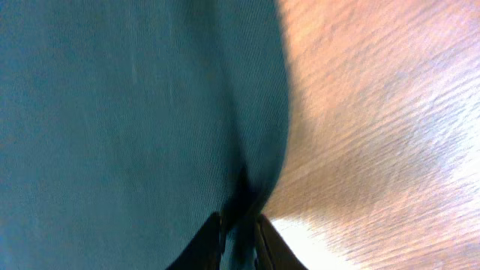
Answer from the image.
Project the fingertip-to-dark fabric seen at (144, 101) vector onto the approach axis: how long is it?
29 mm
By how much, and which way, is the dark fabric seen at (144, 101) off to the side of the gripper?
Left: 40 mm
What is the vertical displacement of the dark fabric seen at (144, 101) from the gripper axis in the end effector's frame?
Up: 40 mm
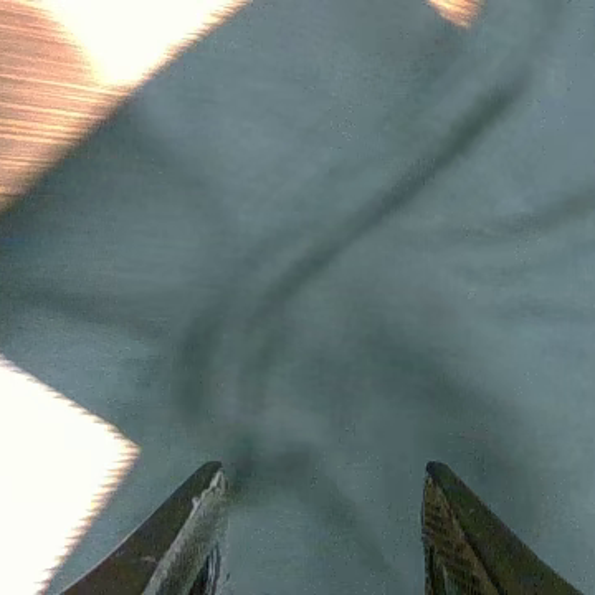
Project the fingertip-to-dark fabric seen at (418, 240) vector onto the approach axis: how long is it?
120 mm
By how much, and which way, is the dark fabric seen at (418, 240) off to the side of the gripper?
Right: 34 mm
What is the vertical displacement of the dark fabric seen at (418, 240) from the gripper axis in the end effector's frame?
Up: 3 mm
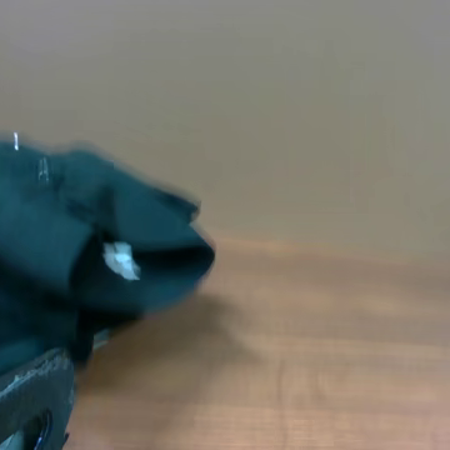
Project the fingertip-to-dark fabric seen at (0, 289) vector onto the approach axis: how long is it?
136 mm
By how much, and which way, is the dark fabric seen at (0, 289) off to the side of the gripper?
Left: 170 mm
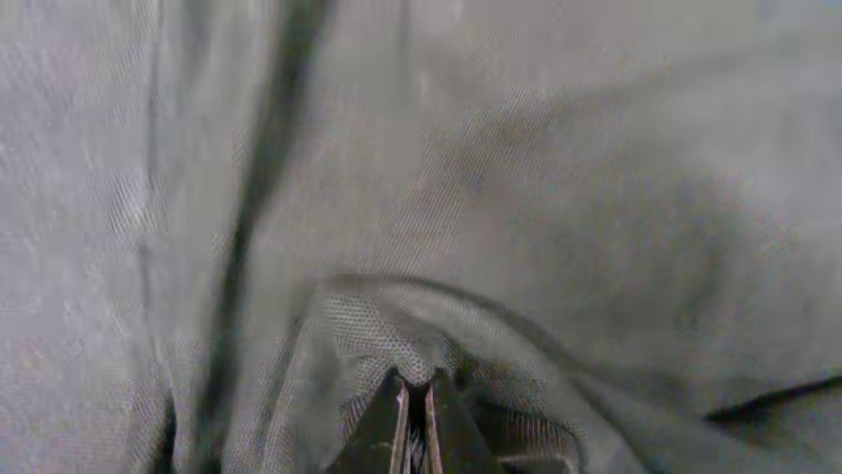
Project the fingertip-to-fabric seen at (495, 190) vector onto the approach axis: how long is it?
43 mm
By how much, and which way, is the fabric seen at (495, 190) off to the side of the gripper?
Right: 21 mm
